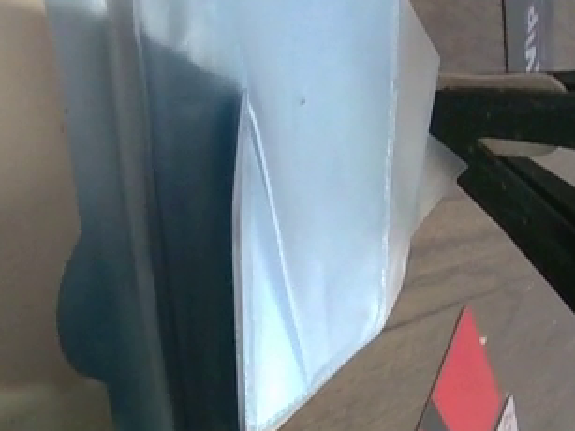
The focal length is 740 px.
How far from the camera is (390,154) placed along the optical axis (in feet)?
0.531

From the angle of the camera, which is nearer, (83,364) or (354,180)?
(83,364)

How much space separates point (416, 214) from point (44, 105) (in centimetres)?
11.0

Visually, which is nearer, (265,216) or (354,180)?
(265,216)

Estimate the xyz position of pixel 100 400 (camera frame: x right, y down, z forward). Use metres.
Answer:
(-0.028, 0.028, 0.108)

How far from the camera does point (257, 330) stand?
0.137 meters

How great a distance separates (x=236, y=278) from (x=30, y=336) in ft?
0.128

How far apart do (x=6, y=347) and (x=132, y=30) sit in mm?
46

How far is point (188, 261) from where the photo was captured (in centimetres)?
11.8

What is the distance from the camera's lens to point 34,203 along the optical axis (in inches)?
3.59

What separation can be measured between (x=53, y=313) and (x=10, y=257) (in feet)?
0.037

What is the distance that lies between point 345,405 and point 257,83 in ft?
0.332

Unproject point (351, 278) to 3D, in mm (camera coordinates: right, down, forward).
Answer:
(13, 13, 158)

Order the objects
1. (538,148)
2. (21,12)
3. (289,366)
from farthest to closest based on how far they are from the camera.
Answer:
(538,148)
(289,366)
(21,12)

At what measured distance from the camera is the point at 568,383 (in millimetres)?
461

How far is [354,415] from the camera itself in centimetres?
19.7

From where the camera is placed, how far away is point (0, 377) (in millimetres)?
92

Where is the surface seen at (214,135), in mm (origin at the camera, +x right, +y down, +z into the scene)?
(-12, -13, 117)

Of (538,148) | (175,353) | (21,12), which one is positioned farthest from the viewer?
(538,148)

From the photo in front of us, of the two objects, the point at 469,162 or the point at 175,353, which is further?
the point at 469,162

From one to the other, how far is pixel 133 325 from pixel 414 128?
0.288 ft

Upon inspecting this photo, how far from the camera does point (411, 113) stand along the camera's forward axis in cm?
16.9

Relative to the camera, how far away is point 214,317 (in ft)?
0.408
